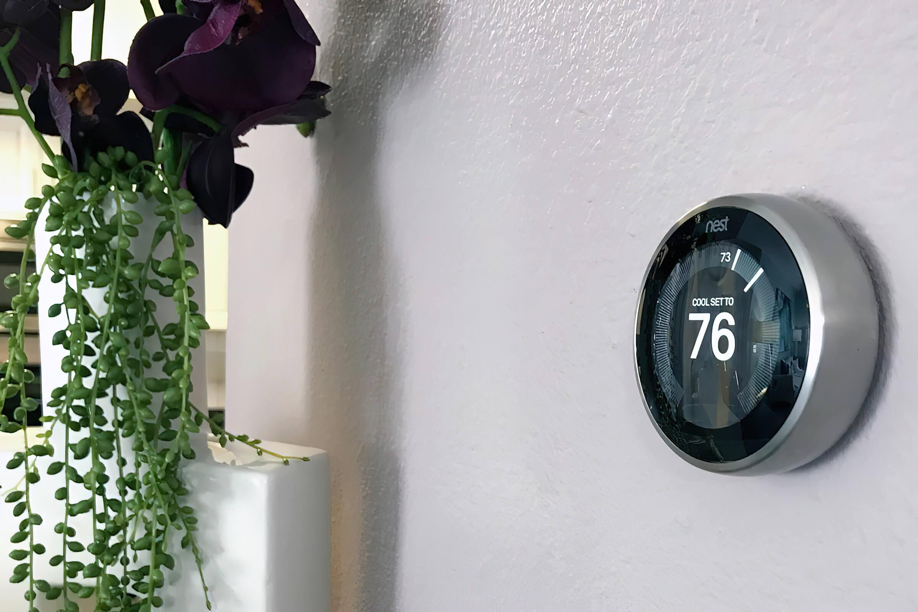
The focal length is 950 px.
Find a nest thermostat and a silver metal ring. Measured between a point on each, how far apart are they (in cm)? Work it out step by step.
Nest thermostat: pixel (756, 334), depth ~ 28.4 cm
Silver metal ring: pixel (826, 342), depth ~ 26.9 cm
Gap across the image ~ 1.5 cm
Depth gap = 28.4 - 26.9 = 1.5 cm
Straight-line distance = sqrt(gap across the image**2 + depth gap**2) = sqrt(1.5**2 + 1.5**2) = 2.1 cm
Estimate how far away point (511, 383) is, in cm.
39.8
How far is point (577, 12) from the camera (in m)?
0.372
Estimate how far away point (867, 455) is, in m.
0.278
